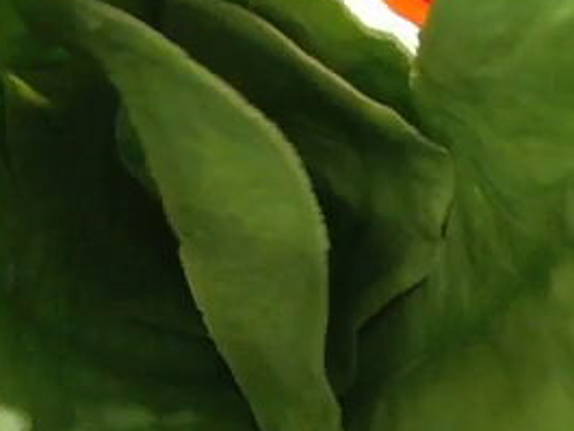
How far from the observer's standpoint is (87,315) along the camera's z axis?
4.52 inches

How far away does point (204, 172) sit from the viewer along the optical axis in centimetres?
9.4

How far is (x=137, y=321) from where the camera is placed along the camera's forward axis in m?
0.12

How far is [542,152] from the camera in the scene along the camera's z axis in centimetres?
8.0

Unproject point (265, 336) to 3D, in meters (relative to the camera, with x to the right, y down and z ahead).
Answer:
(-0.002, 0.014, 0.097)

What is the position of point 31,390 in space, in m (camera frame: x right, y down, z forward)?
(-0.031, 0.022, 0.105)

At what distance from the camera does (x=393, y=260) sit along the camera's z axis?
10.0 centimetres

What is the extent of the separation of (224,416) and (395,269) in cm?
3.2

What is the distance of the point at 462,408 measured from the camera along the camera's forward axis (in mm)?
84

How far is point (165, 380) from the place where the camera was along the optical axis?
11.6cm

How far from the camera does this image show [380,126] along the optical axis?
9.7 cm

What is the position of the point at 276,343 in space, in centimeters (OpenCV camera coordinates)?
(-0.1, 1.5, 9.7)

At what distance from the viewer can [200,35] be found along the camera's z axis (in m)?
0.10
